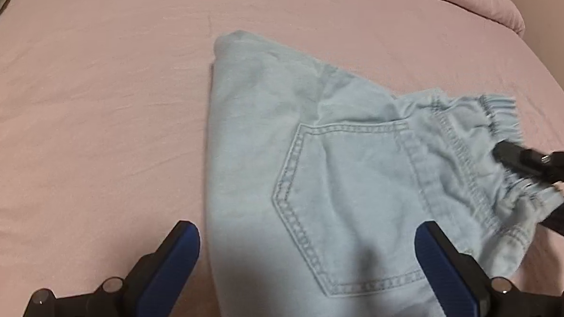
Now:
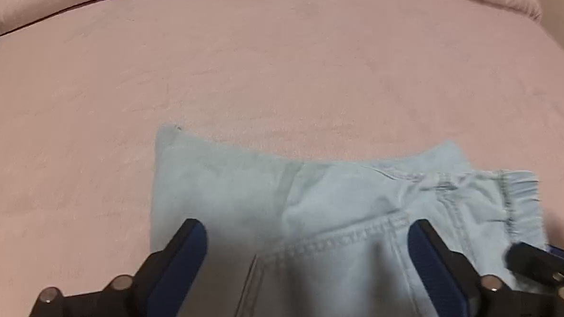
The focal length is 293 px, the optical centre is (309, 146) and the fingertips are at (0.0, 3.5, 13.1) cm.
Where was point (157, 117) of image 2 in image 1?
[206, 41]
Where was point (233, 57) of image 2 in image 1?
[266, 11]
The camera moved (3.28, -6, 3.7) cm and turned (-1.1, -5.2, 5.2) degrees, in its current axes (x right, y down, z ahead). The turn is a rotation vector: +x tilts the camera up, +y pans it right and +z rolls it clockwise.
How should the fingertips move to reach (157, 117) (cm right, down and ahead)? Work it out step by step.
Match in image 1: (206, 41)
Lens distortion: too large to triangulate
Depth by eye ≈ 18.3 cm
Right of the camera ≈ -10.5 cm
Down from the camera ≈ -2.0 cm
Offset = (right, down, depth) - fingertips = (-10.5, -2.0, 18.3) - (0.0, 3.5, 13.1) = (-10.5, -5.5, 5.2) cm
Between the fingers? no
